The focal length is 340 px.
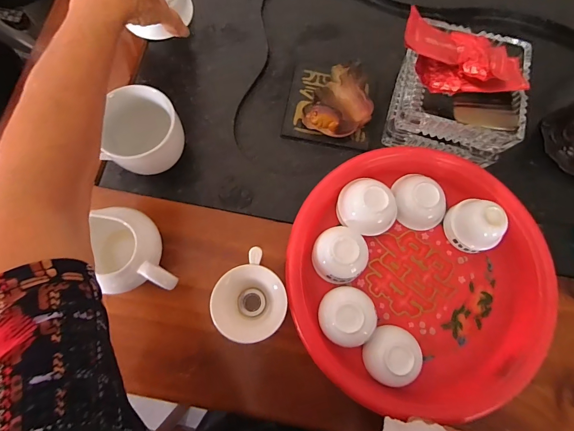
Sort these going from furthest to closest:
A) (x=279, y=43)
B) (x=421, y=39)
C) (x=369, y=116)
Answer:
(x=279, y=43) > (x=369, y=116) > (x=421, y=39)

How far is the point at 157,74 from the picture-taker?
1.339 feet

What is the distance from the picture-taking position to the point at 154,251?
31.7 centimetres

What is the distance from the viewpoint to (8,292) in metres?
0.17

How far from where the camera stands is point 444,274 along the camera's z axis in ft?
1.15

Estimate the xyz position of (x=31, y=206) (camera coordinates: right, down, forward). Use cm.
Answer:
(-15.0, -0.5, 19.8)

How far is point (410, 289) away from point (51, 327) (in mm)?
302

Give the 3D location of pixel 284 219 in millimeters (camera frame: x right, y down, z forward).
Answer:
(-3, 4, 364)

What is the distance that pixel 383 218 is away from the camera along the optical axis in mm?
350

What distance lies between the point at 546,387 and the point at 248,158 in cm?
38.1

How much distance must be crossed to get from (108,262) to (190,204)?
98 millimetres

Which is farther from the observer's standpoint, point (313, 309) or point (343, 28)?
point (343, 28)

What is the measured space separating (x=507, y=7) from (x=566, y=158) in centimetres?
21.9

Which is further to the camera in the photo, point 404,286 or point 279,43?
point 279,43

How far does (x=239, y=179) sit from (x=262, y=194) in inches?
1.24

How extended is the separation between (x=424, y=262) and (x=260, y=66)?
11.65 inches

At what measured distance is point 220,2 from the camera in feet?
1.42

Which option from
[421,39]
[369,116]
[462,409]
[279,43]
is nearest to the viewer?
[462,409]

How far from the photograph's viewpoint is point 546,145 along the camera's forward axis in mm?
398

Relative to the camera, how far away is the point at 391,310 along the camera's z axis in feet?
1.11

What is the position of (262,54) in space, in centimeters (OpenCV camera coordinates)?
(-3.0, -19.9, 41.8)

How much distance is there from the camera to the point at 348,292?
31.9 cm
